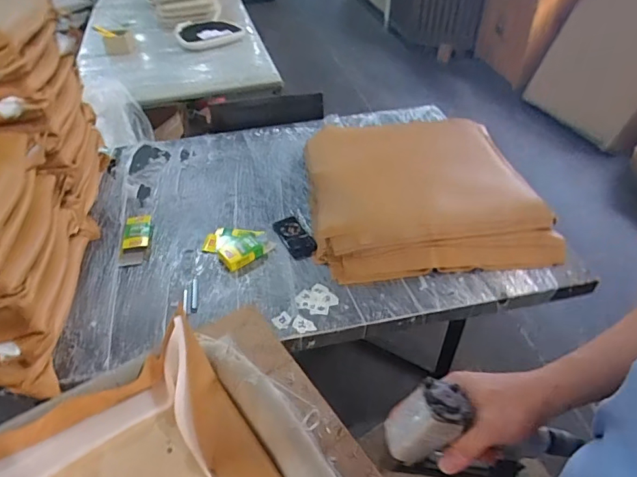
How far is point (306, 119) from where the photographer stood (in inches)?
75.36

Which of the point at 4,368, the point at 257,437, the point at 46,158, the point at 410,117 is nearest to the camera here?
the point at 257,437

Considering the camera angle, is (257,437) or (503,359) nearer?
(257,437)

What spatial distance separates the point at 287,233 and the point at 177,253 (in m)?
0.330

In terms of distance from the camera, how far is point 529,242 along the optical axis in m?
1.290

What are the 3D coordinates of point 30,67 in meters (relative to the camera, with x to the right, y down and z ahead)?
(-0.733, -0.436, 1.141)

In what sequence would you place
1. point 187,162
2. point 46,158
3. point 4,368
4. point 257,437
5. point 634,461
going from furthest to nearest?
1. point 187,162
2. point 46,158
3. point 4,368
4. point 257,437
5. point 634,461

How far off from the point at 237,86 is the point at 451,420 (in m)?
2.320

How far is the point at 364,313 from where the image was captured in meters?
1.168

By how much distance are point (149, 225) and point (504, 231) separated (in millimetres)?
1042

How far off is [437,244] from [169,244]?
0.774 m

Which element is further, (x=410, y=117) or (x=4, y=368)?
(x=410, y=117)

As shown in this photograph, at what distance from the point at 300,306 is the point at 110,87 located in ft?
5.788

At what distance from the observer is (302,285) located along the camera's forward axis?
1.236 metres

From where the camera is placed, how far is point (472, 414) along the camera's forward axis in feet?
1.515

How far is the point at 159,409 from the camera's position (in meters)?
0.623

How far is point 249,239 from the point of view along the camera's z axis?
1.327m

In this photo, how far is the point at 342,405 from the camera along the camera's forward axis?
171.9cm

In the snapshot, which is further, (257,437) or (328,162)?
(328,162)

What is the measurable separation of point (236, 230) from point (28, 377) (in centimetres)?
66.2

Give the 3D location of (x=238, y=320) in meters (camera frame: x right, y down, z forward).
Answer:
(-0.137, 0.139, 0.782)

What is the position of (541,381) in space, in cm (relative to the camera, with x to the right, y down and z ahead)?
(21.7, 14.0, 46.1)

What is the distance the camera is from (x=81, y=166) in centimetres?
137.5
